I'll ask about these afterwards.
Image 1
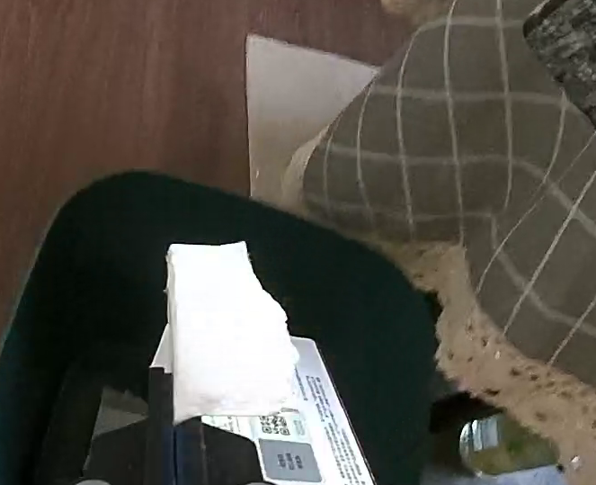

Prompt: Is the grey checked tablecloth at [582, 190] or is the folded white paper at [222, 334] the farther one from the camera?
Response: grey checked tablecloth

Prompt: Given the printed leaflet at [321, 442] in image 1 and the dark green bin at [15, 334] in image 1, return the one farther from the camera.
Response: dark green bin

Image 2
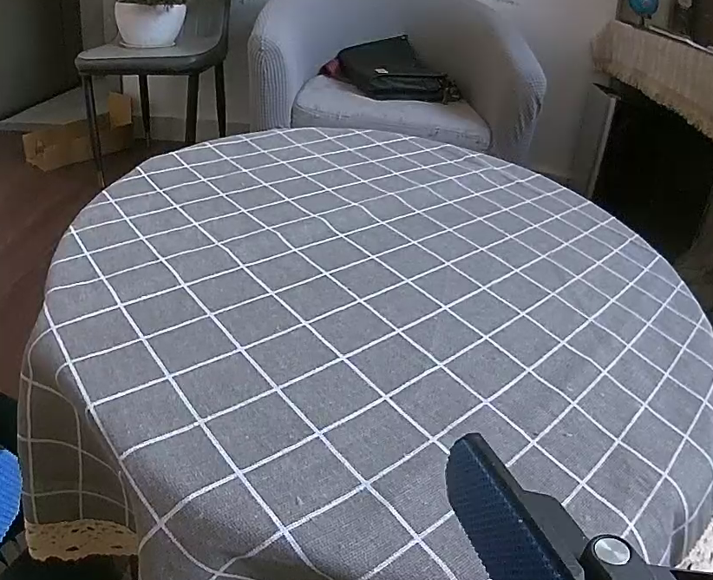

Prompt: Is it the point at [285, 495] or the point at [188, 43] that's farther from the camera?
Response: point at [188, 43]

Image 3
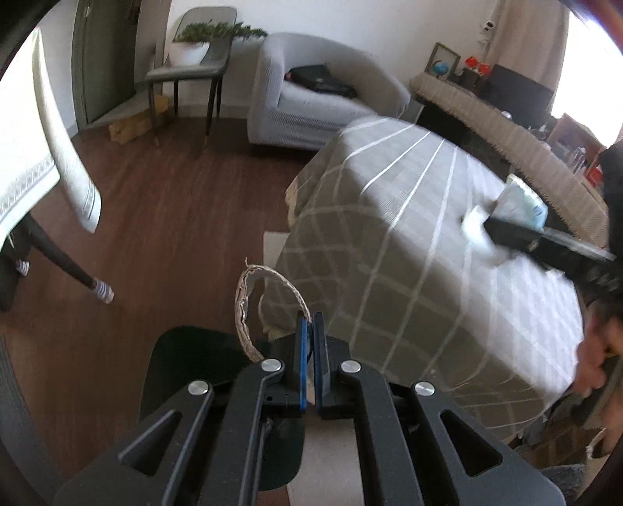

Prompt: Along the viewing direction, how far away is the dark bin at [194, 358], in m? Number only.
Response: 0.29

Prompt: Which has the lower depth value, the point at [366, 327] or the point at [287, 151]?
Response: point at [366, 327]

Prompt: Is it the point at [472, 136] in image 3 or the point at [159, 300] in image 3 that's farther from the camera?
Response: point at [472, 136] in image 3

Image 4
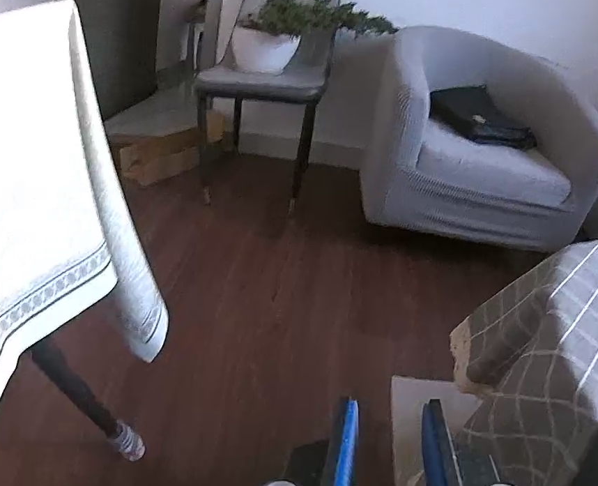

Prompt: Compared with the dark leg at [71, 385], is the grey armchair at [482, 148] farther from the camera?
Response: Yes.

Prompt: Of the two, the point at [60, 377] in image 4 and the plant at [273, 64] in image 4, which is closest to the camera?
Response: point at [60, 377] in image 4

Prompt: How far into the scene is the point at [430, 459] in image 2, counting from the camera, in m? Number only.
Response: 0.22

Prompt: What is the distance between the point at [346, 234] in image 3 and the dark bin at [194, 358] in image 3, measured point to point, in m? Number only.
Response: 0.27

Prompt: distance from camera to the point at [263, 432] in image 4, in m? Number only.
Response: 0.76

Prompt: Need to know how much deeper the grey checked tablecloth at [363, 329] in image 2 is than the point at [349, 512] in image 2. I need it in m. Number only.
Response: 0.09

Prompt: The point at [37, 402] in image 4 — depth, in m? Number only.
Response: 0.76

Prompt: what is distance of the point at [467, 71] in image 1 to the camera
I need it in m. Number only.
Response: 0.27

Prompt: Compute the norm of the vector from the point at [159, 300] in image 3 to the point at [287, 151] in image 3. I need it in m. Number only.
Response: 0.96

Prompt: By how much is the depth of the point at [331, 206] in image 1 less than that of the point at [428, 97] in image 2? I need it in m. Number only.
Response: 0.95

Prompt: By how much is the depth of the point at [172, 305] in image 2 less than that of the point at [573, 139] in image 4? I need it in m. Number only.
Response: 0.80

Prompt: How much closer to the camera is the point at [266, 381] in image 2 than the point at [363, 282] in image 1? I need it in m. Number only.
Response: 0.09

